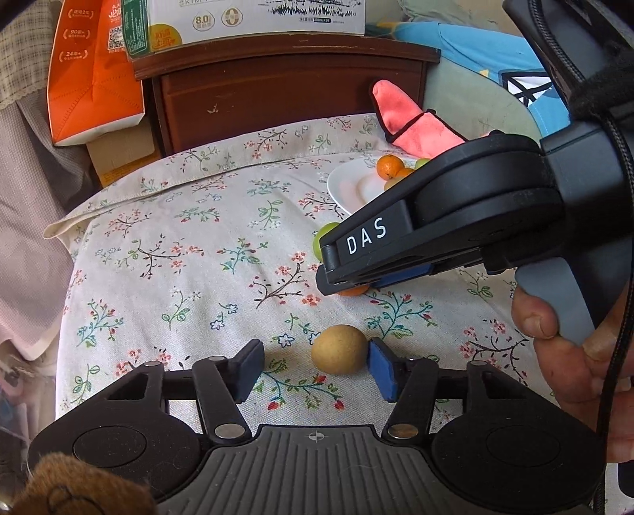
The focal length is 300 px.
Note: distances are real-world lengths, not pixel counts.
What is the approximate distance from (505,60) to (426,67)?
181 mm

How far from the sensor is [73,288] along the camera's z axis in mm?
206

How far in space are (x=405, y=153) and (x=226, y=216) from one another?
31.1 centimetres

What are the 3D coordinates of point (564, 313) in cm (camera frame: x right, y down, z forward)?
(9.0, 1.5, 8.0)

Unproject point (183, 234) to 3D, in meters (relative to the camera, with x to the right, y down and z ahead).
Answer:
(-0.126, -0.037, 0.255)

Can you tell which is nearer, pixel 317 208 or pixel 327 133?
pixel 317 208

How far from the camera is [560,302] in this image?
3.18 inches

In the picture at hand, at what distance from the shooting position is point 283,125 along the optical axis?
0.375 metres

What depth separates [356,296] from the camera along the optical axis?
0.656 ft

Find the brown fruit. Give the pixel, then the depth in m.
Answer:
(338, 349), 0.147 m

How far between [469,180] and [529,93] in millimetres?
420

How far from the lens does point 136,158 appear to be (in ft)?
1.378

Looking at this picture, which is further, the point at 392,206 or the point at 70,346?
the point at 70,346

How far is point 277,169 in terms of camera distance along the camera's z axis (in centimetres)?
35.2

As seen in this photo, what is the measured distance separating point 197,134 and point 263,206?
0.179 meters

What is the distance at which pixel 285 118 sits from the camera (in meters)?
0.388

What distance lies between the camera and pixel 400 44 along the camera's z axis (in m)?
0.354
